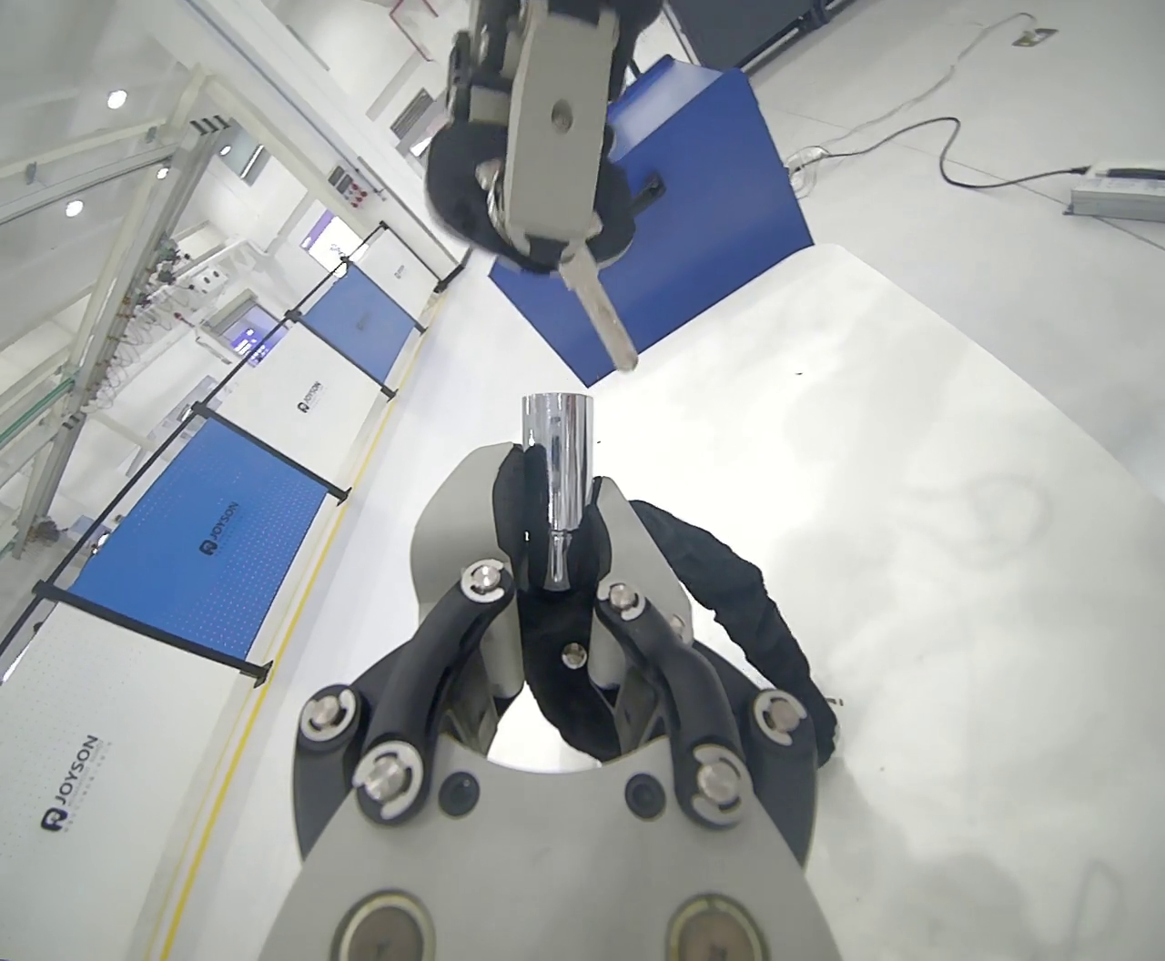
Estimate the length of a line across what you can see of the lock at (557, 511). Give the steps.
Real size: about 5.1 cm
Edge pixels: (557, 392), (557, 588)
Size in pixels = 588 - 392 = 196 px
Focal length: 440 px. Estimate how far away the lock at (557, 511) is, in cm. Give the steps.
Depth = focal length * real size / size in pixels = 440 * 5.1 / 196 = 11.4 cm
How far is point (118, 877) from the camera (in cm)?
170.7
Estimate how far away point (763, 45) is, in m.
2.873
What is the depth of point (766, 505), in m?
0.376
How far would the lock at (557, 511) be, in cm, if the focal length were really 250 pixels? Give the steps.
Depth = focal length * real size / size in pixels = 250 * 5.1 / 196 = 6.5 cm
